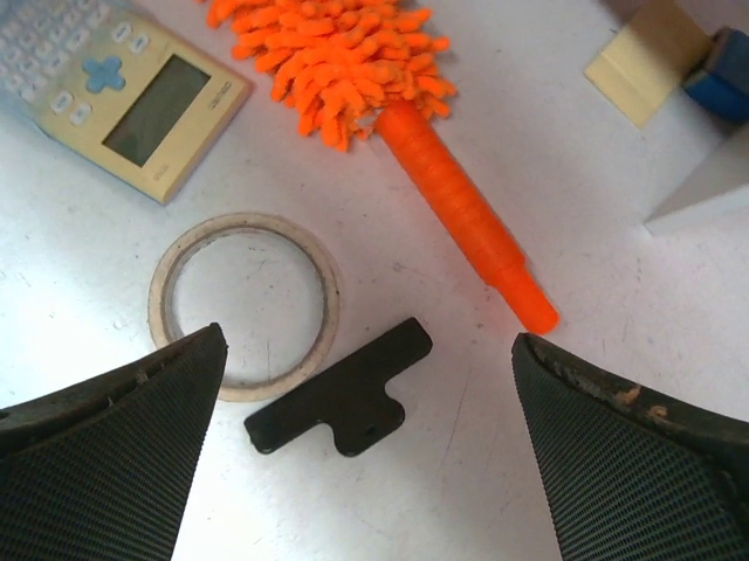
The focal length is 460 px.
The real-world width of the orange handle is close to 2.3 cm.
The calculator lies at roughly 22.6 cm from the camera.
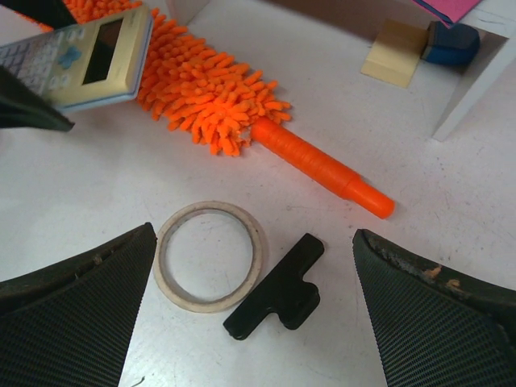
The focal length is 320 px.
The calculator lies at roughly 22.9 cm from the camera.
